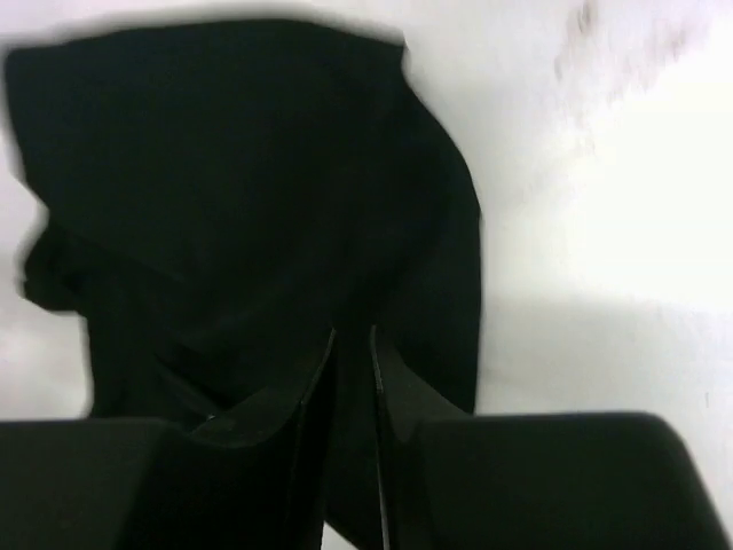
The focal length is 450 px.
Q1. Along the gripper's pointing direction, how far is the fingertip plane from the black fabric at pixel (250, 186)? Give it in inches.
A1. ~3.5 inches

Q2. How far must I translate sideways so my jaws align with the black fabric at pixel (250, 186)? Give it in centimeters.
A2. 5.0 centimeters to the left

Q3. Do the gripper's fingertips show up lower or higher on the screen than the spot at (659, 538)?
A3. higher

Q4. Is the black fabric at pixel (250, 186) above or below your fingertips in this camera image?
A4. above

